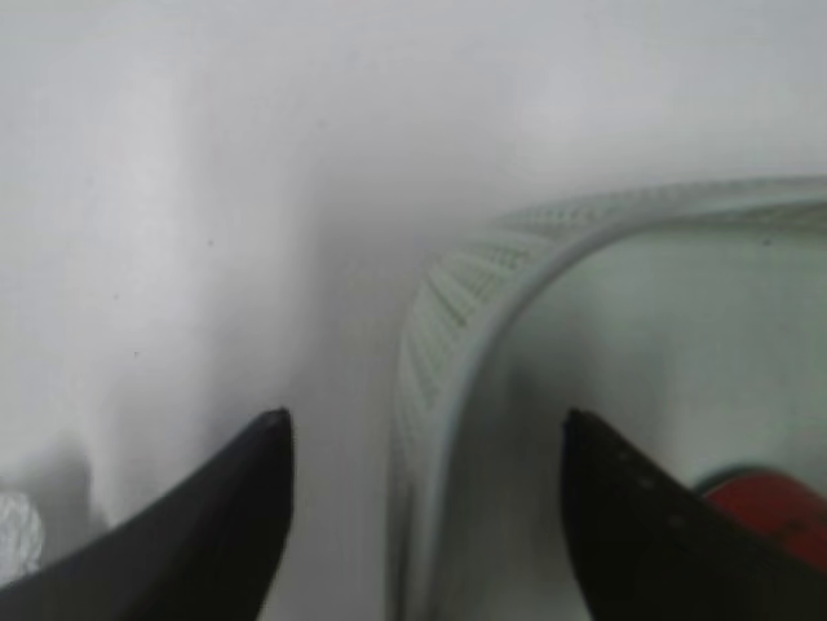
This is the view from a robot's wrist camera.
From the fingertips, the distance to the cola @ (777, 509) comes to 105 mm.
